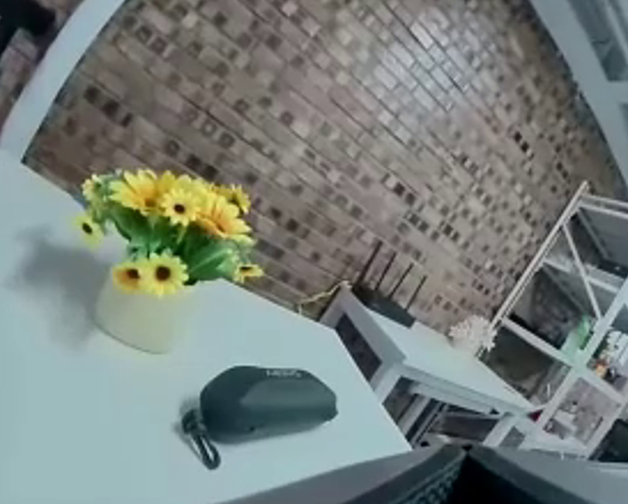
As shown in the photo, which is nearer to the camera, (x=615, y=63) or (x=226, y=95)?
(x=226, y=95)

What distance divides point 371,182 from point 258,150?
0.439 meters

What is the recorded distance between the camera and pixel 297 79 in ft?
3.989

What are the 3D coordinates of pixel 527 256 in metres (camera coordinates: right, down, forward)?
(1.172, 0.015, 1.684)

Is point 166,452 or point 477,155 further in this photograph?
point 477,155

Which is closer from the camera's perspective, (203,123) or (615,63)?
(203,123)

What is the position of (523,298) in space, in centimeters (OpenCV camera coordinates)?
(120.2, 27.2, 176.5)

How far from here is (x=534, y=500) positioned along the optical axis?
5.5 cm

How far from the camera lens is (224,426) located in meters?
0.288

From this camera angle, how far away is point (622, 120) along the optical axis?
5.078 ft

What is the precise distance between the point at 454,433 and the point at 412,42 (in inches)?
87.21

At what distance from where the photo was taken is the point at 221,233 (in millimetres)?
378

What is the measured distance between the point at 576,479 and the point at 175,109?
1.324 metres

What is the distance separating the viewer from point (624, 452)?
136.0cm

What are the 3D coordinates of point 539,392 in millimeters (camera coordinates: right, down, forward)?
(1578, 1064, 2048)

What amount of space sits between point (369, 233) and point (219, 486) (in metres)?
1.246

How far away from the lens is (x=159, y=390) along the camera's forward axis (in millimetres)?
328

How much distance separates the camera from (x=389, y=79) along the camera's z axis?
4.182 ft

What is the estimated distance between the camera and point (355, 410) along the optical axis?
48.3 centimetres

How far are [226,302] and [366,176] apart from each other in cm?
91.6

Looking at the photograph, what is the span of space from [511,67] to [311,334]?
4.970ft

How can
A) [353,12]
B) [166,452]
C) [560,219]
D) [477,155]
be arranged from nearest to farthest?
[166,452] → [353,12] → [477,155] → [560,219]

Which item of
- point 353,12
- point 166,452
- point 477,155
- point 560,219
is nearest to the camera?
point 166,452
